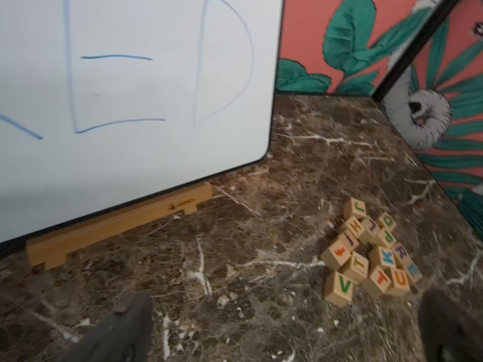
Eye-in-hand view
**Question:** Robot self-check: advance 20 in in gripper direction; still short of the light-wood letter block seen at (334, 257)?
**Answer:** nope

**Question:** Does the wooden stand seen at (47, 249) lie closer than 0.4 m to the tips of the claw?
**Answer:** yep

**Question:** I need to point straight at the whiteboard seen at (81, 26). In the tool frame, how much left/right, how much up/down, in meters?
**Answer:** To line the gripper up with the whiteboard seen at (81, 26) in its own frame, it should move 0.171 m to the left and 0.061 m up.

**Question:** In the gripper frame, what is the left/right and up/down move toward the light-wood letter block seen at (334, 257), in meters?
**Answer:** It's 0.081 m to the right and 0.250 m down.

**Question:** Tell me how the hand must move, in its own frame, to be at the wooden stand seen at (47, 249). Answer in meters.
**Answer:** In the gripper's own frame, the offset from the fingertips to the wooden stand seen at (47, 249) is 0.221 m to the left, 0.118 m down and 0.135 m forward.

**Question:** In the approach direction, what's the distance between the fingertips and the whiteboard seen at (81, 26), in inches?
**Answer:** I'd say 7.8 in.

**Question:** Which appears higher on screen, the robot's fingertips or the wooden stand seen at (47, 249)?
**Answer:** In the camera image, the wooden stand seen at (47, 249) appears higher than the robot's fingertips.

